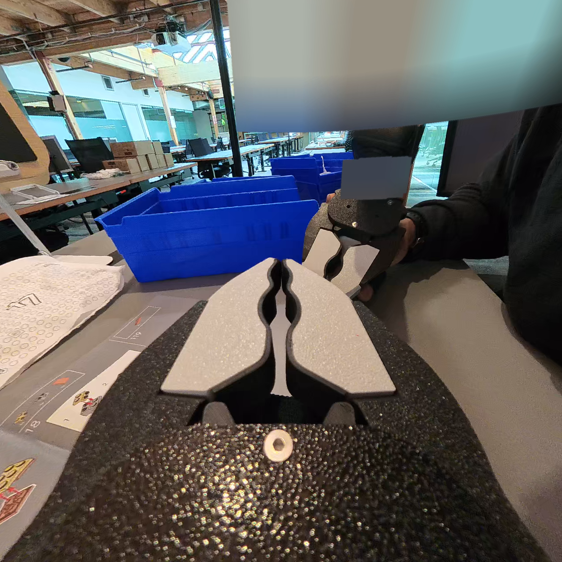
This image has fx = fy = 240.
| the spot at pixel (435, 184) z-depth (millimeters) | 3685 |
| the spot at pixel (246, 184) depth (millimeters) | 489 |
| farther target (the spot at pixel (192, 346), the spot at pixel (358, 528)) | spot at pixel (192, 346) |
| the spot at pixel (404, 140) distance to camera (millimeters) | 166 |
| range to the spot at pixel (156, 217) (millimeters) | 301 |
